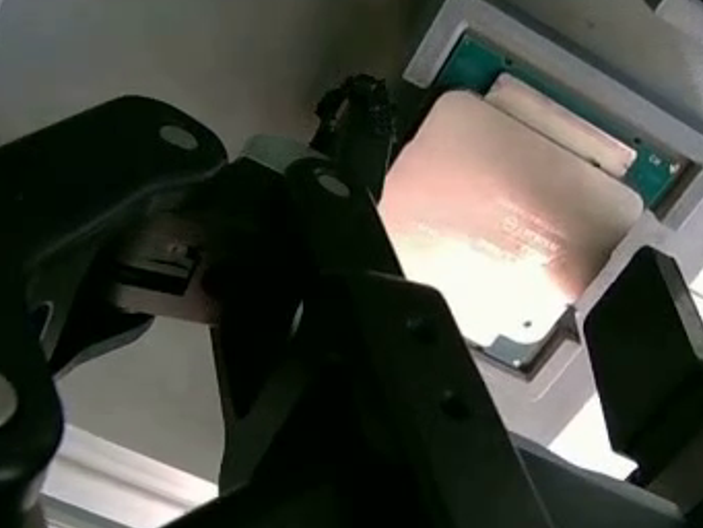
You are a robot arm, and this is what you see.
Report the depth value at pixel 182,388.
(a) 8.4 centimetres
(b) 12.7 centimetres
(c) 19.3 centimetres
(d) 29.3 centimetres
(c) 19.3 centimetres
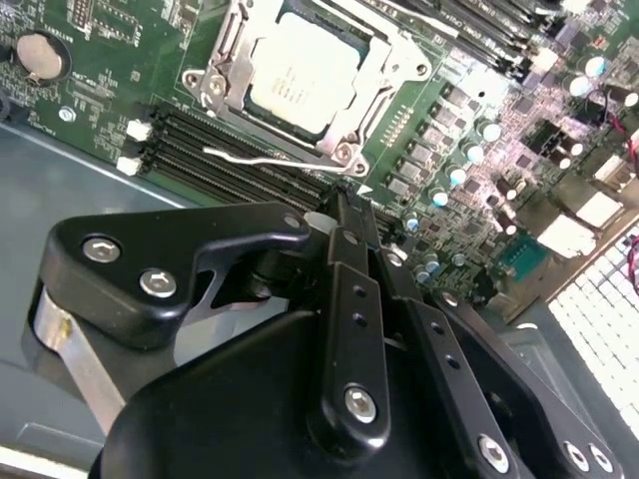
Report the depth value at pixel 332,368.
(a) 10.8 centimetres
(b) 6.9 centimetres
(b) 6.9 centimetres
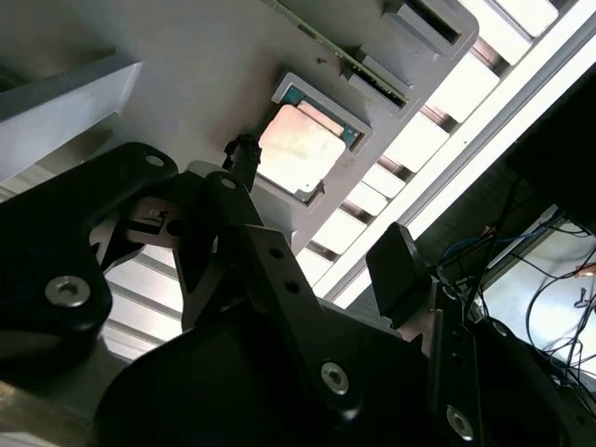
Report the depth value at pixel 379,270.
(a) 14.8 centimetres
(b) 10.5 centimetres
(a) 14.8 centimetres
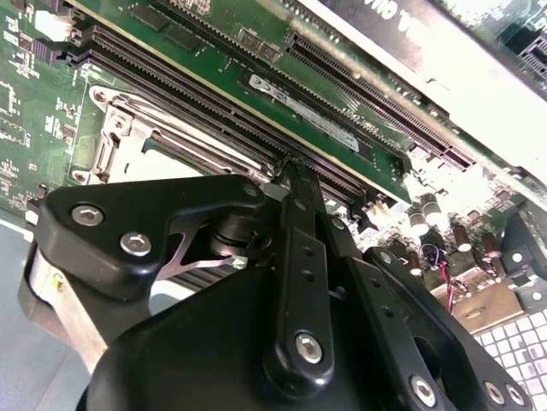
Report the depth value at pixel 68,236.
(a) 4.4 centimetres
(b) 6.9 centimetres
(b) 6.9 centimetres
